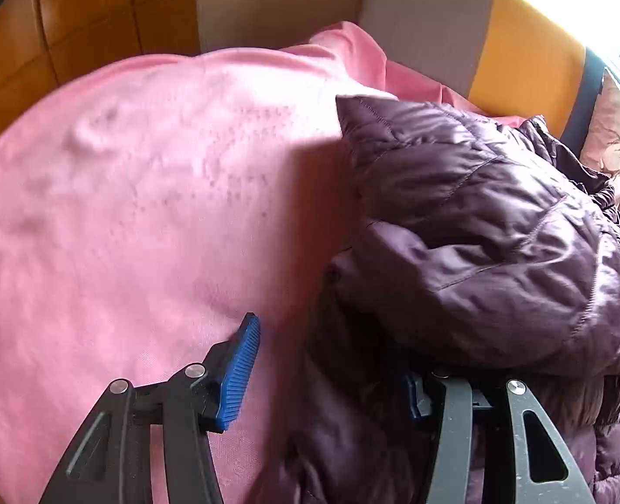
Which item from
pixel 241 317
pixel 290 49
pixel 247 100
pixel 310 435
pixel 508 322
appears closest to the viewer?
pixel 508 322

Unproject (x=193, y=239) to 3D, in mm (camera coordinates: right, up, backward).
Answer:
(-68, 7, -145)

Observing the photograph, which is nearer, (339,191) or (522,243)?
(522,243)

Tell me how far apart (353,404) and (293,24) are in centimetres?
125.7

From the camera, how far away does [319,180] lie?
0.554 feet

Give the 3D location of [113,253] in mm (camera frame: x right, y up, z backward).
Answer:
(-126, -1, -139)

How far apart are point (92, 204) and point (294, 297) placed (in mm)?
180

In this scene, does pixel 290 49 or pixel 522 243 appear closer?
pixel 522 243

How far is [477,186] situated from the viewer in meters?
0.090

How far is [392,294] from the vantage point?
88mm

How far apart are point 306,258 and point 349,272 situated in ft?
0.127

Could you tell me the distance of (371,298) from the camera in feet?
0.319

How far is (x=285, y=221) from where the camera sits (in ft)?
0.498

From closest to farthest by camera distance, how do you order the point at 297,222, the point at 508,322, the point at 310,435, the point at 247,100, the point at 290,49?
1. the point at 508,322
2. the point at 310,435
3. the point at 297,222
4. the point at 247,100
5. the point at 290,49

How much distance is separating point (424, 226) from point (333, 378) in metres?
0.071

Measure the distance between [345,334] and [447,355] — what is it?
0.045 metres

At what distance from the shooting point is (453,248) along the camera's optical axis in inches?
3.33

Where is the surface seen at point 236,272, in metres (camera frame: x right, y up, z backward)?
(-0.038, -0.011, -0.135)

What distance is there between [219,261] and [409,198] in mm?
99

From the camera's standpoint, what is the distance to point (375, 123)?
12.9cm

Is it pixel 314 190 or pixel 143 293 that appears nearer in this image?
pixel 143 293

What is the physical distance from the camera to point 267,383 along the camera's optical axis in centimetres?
10.7

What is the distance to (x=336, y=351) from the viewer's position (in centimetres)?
10.6
